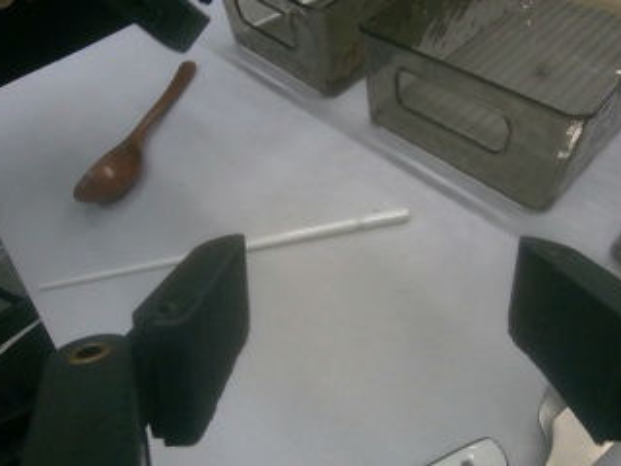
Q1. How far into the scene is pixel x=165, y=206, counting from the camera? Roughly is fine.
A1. That's 31 cm.

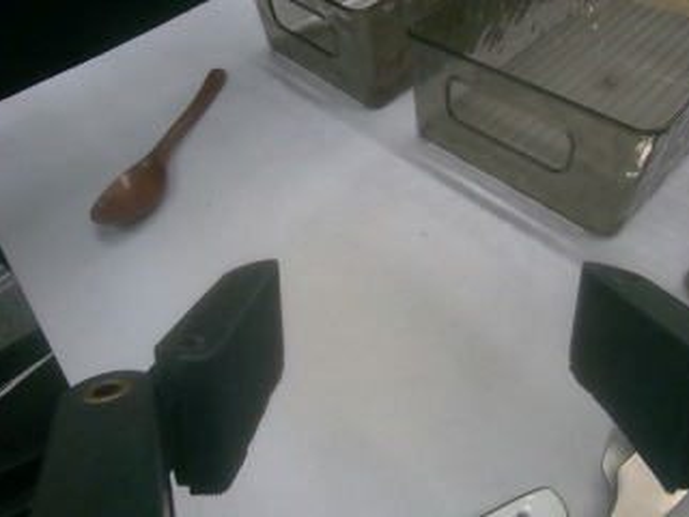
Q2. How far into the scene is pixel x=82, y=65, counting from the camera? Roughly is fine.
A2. That's 47 cm.

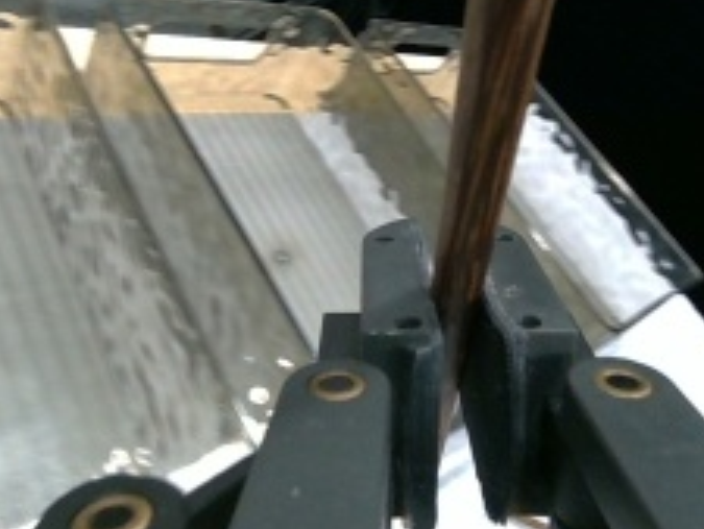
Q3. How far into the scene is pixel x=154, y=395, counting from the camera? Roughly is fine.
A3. That's 27 cm.

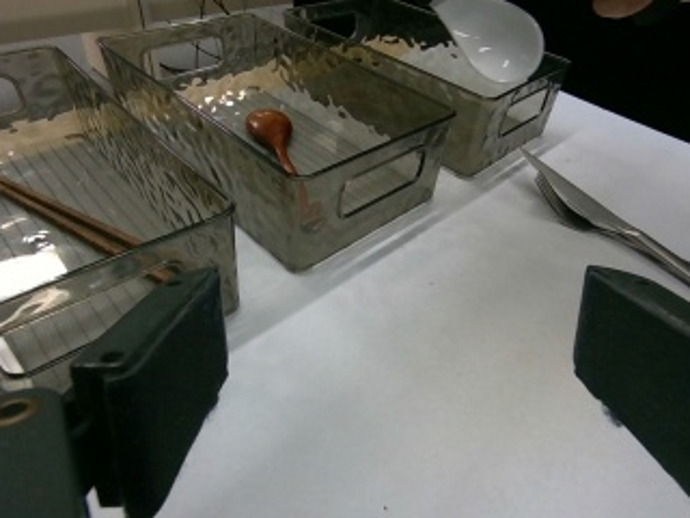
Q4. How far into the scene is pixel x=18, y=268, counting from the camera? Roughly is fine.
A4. That's 29 cm.

